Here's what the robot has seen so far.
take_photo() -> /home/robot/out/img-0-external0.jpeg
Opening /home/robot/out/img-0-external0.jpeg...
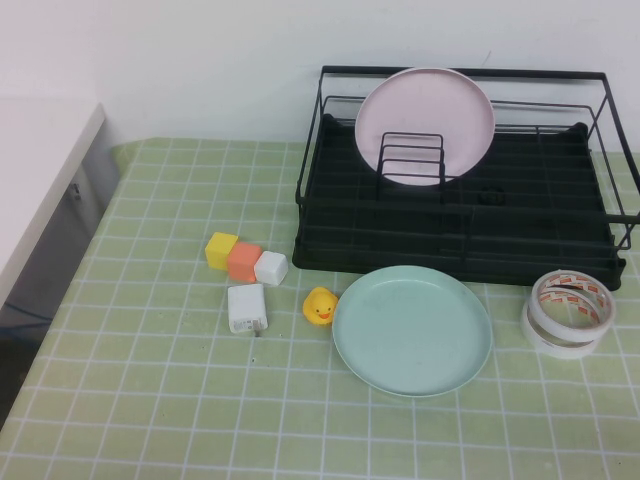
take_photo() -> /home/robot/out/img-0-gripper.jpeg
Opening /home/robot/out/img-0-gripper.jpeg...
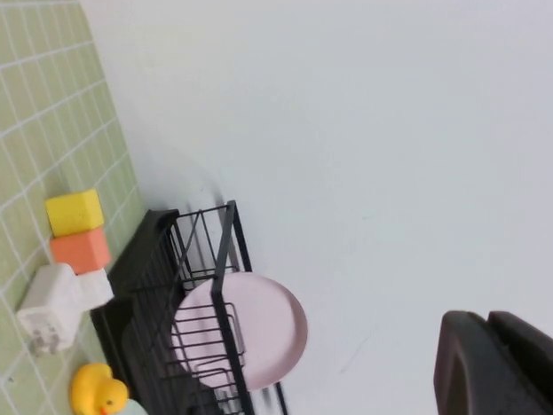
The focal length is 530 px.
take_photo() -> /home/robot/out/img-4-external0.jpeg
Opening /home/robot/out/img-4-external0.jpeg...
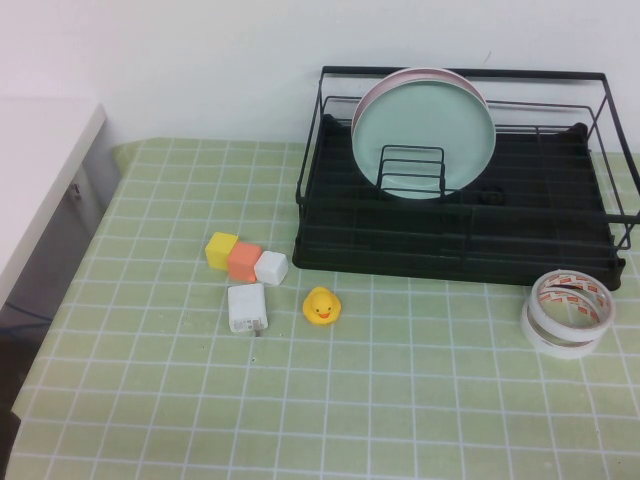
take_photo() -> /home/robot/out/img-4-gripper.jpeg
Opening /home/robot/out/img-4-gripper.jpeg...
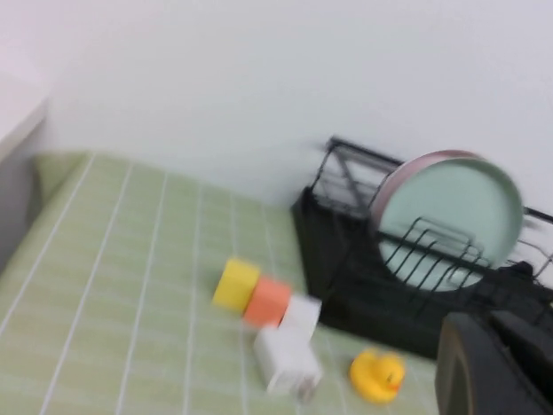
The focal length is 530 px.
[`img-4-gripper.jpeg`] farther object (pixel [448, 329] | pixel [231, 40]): pixel [231, 40]
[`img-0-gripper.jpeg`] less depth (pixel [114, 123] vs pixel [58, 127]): pixel [58, 127]
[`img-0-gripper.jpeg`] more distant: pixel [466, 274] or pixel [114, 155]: pixel [466, 274]
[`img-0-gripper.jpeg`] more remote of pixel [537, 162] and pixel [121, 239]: pixel [537, 162]
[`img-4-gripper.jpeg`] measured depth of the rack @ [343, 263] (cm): 59
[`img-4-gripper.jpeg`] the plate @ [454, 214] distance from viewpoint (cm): 73
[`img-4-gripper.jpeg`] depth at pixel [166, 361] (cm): 44
